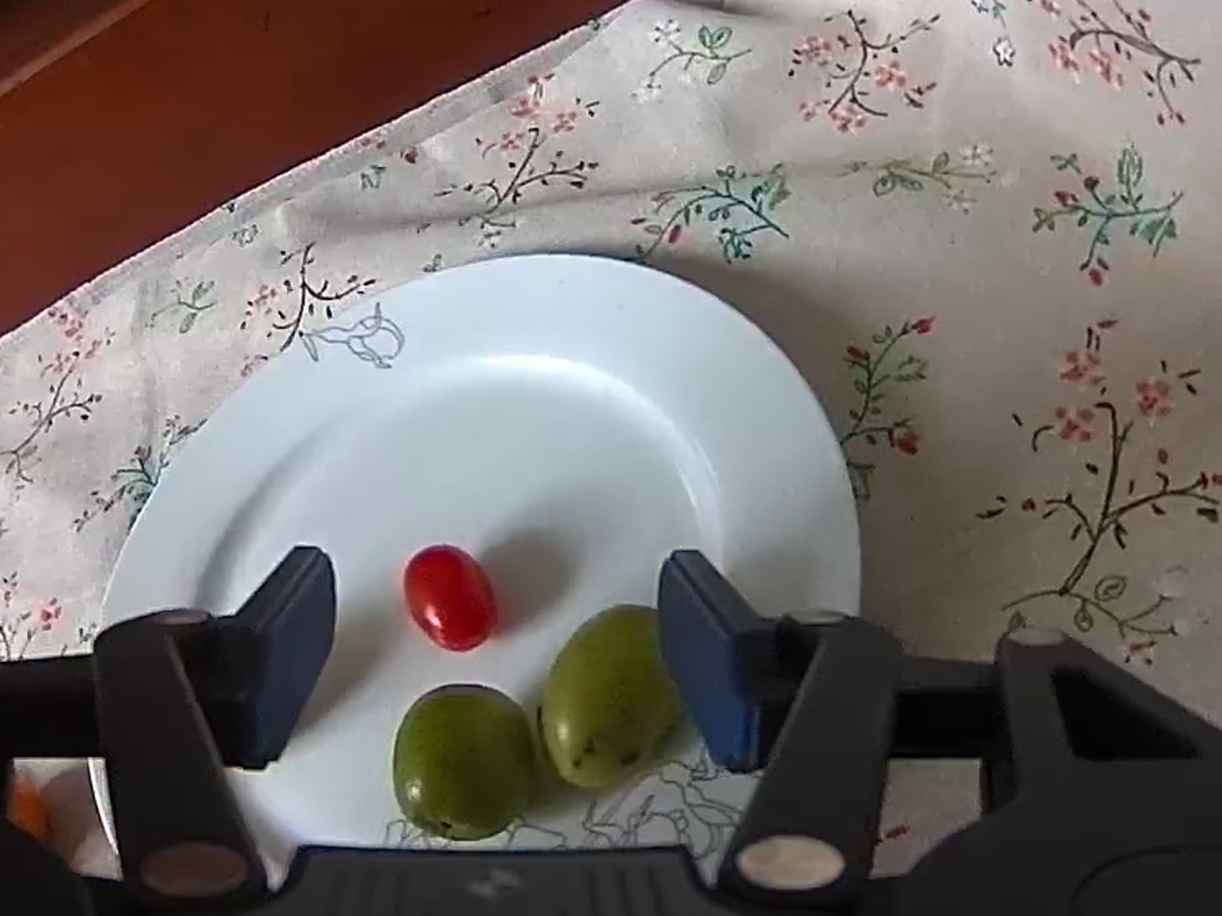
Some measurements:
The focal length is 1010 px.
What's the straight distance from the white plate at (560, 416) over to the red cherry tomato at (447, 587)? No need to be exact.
2 in
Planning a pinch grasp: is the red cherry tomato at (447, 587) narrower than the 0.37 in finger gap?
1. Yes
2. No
2
